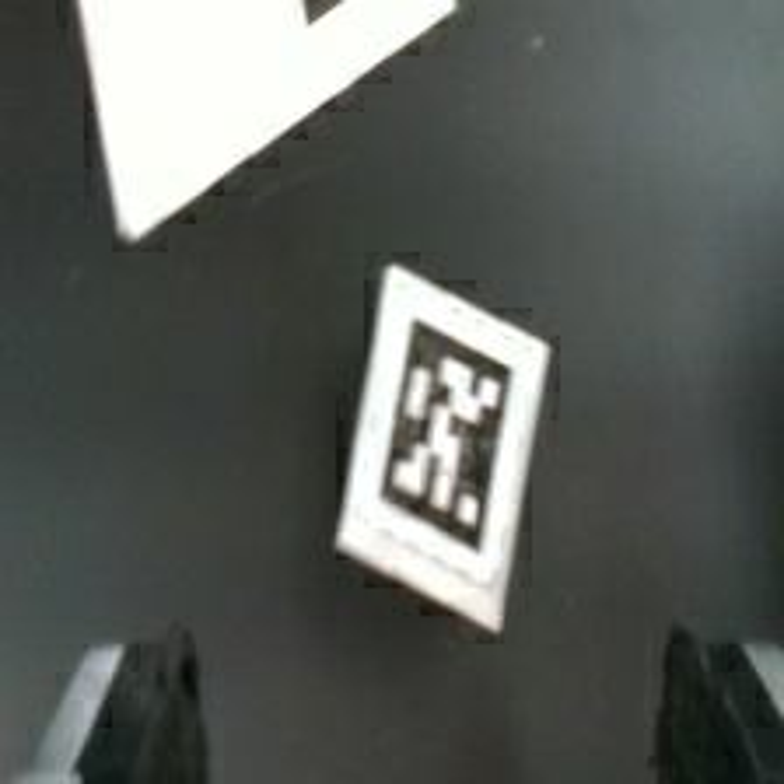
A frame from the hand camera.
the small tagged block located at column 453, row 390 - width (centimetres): 3.1
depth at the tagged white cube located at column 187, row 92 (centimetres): 13.8
